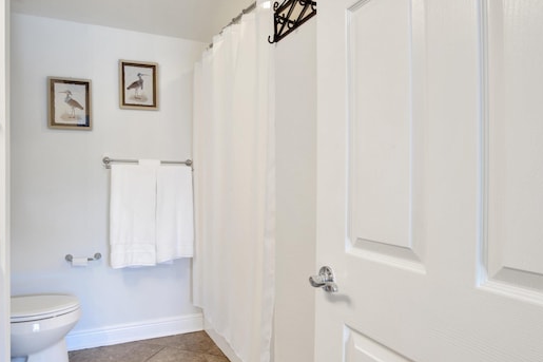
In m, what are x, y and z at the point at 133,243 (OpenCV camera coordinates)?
(-0.99, 0.45, 2.52)

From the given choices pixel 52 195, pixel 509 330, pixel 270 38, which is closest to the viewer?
pixel 509 330

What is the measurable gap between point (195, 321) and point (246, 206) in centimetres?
138

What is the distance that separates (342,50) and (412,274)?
538 mm

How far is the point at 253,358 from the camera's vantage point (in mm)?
1817

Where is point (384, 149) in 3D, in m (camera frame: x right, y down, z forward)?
(0.23, -0.07, 0.75)

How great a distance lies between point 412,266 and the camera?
69 centimetres

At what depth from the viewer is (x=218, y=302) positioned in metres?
2.31

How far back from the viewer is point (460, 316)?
1.94 feet

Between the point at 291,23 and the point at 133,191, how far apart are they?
175 centimetres

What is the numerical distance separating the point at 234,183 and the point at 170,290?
1229 millimetres

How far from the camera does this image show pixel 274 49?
59.2 inches

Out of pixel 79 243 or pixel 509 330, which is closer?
pixel 509 330

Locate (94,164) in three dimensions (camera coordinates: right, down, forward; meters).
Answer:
(-1.28, -0.12, 2.52)

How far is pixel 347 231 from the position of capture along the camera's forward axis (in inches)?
33.8

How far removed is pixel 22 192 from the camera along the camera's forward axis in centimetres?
234

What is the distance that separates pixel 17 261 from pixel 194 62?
1.91 meters

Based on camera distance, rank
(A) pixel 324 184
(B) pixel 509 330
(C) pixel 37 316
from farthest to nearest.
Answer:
(C) pixel 37 316 > (A) pixel 324 184 > (B) pixel 509 330

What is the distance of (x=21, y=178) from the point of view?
7.68 feet

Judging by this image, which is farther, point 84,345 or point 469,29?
point 84,345

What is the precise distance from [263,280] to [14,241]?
180cm

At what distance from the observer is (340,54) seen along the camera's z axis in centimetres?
88

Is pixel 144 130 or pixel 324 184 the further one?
pixel 144 130
